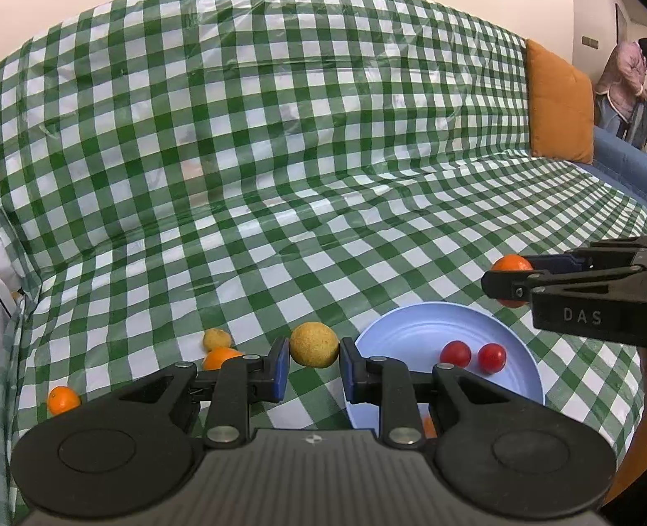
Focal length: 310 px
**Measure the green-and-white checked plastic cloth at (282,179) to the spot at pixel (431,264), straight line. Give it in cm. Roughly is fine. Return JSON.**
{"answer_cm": 31}

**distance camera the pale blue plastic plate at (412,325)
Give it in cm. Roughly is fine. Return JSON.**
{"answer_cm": 32}

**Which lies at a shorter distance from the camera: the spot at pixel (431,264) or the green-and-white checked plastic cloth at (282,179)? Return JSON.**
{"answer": "spot at pixel (431,264)"}

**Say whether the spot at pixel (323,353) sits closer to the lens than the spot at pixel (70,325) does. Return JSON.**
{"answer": true}

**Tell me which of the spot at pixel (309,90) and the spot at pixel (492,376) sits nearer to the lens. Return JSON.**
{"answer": "spot at pixel (492,376)"}

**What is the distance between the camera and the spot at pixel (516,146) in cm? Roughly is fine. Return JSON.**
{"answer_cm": 82}

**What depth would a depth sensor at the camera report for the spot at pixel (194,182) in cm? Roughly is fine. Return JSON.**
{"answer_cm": 47}

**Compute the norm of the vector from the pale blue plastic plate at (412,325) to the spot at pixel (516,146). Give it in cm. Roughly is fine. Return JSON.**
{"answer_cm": 87}

